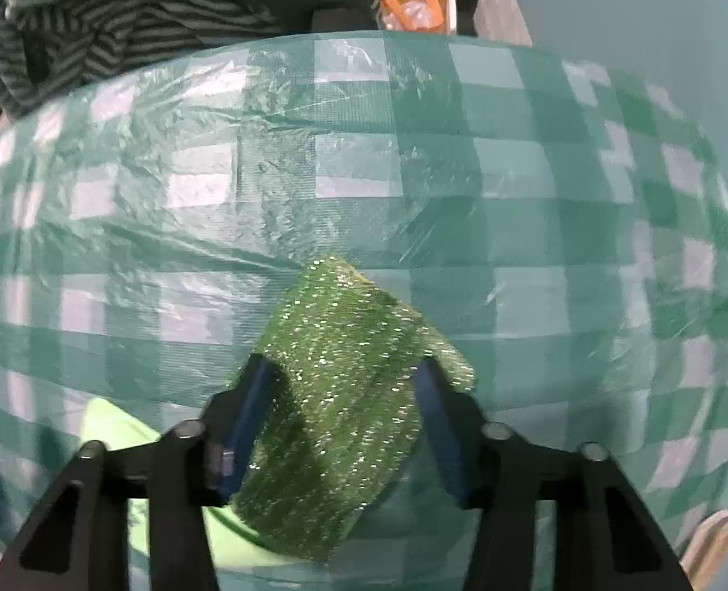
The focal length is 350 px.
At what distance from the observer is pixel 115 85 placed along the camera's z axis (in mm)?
142

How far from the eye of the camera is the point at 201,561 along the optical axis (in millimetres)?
41

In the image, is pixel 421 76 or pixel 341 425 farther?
pixel 421 76

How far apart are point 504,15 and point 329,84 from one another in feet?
2.405

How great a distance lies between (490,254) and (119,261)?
16.7 cm

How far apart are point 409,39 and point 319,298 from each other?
0.141 metres

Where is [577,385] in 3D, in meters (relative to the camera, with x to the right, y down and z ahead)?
(0.094, 0.040, 0.129)

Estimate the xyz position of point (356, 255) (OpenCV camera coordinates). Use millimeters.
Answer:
(-3, -16, 135)

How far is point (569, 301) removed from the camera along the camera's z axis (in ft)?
0.435

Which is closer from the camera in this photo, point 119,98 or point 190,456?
point 190,456

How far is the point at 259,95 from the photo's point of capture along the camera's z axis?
0.463 feet

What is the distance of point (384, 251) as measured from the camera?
0.135m

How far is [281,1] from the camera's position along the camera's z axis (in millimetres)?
230

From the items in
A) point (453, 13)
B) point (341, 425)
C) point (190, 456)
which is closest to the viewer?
point (190, 456)

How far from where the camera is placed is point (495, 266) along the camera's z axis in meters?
0.134

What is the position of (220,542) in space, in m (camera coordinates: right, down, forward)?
(-0.063, 0.115, 0.119)

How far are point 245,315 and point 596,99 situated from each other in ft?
0.713

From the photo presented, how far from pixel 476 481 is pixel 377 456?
0.192 ft

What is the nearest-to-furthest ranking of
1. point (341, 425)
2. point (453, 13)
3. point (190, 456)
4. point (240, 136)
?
point (190, 456) < point (341, 425) < point (240, 136) < point (453, 13)

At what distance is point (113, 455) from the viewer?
0.066 m

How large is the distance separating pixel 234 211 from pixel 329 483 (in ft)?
0.379

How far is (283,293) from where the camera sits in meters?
0.134
